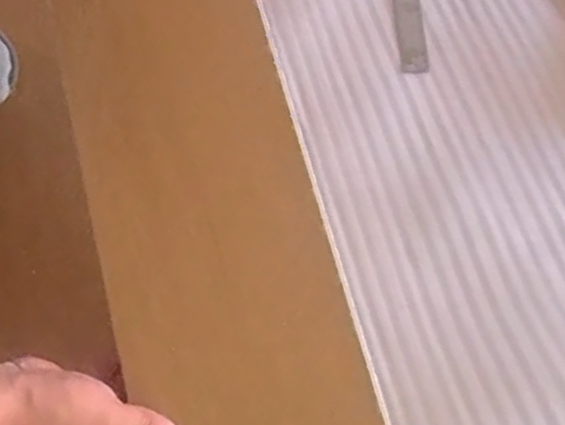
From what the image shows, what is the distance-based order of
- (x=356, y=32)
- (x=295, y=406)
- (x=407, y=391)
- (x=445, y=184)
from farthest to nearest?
(x=356, y=32) → (x=445, y=184) → (x=407, y=391) → (x=295, y=406)

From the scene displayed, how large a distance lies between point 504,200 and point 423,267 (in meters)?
0.107

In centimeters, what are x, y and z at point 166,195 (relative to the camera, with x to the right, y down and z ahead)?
(-9.8, -1.6, 51.9)

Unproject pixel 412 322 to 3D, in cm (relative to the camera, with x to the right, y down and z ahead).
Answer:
(11.5, 9.5, 54.8)

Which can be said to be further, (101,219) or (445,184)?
(445,184)

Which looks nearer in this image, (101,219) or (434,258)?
(101,219)

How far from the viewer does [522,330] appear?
53.0 centimetres

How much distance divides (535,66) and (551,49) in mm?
32

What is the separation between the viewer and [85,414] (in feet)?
1.363

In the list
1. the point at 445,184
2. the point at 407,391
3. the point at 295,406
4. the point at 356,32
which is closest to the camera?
the point at 295,406

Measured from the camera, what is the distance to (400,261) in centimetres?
56.5

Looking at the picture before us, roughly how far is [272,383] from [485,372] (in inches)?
7.11

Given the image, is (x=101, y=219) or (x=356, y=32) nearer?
(x=101, y=219)

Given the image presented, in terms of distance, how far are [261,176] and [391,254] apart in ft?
0.485

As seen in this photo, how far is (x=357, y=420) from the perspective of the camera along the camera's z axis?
47.5 cm

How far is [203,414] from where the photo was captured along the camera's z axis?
48.0 centimetres

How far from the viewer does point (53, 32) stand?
0.539 metres

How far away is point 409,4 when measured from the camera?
2.170 feet

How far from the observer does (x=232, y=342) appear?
0.490m

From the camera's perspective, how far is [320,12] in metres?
0.659

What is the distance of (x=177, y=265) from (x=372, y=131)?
242 mm

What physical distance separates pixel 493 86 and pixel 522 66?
4.2 centimetres

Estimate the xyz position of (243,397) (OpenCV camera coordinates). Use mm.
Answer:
(-30, 139, 481)
